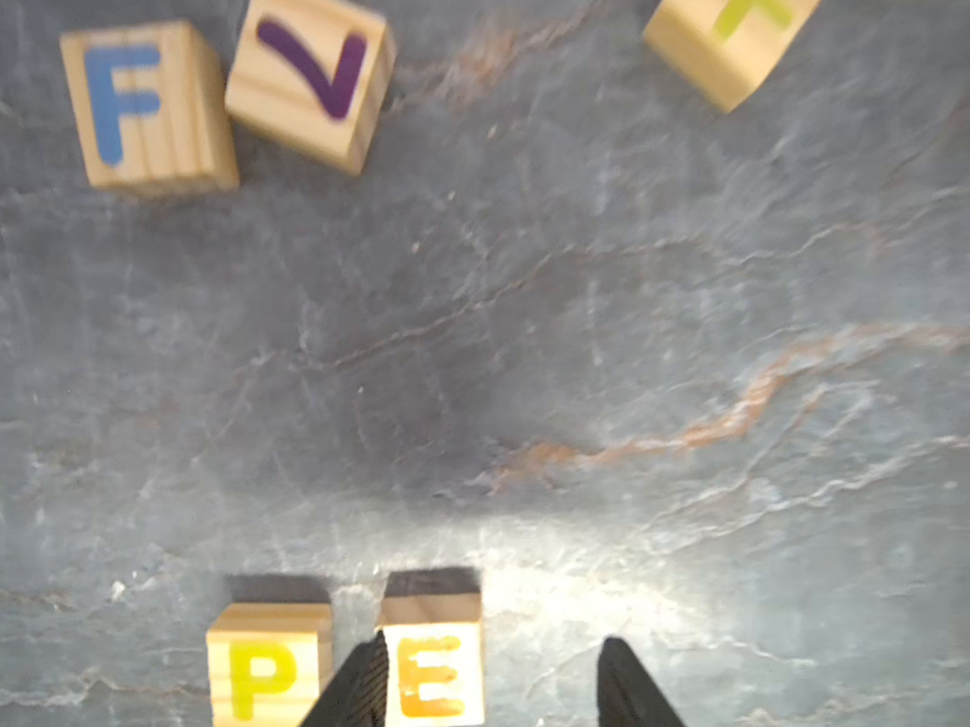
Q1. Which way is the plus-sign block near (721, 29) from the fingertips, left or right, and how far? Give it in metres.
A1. right by 0.056 metres

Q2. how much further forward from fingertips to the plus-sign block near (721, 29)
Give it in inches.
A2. about 2.8 inches

